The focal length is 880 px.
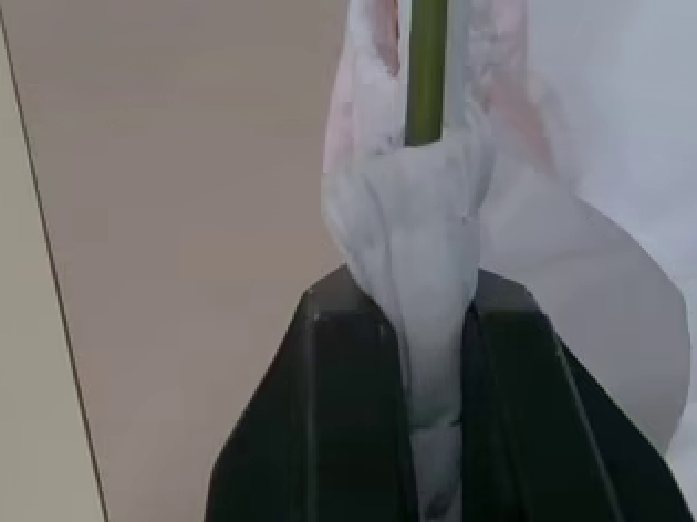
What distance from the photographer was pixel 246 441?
0.066 metres

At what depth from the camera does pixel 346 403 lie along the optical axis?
0.218 ft

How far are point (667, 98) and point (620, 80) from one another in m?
0.016

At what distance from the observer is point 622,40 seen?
0.286 meters

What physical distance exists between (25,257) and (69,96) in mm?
72

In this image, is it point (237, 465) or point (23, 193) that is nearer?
point (237, 465)

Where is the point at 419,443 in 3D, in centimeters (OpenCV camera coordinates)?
(0.6, 1.6, 7.5)

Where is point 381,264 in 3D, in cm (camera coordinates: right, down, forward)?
(0.3, 0.0, 7.5)

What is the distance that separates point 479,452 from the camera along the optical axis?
0.069 meters

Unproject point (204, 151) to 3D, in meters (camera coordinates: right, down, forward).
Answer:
(-0.054, -0.042, 0.329)

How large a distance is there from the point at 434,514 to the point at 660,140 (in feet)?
0.737

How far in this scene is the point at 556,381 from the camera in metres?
0.069

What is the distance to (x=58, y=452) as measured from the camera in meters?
0.311

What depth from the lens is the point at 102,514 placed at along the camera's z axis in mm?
298

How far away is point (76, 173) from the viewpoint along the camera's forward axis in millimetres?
348

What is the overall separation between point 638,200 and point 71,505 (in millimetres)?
215

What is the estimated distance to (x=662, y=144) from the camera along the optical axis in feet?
0.891

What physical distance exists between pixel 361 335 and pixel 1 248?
0.315 meters

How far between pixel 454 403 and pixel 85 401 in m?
0.263
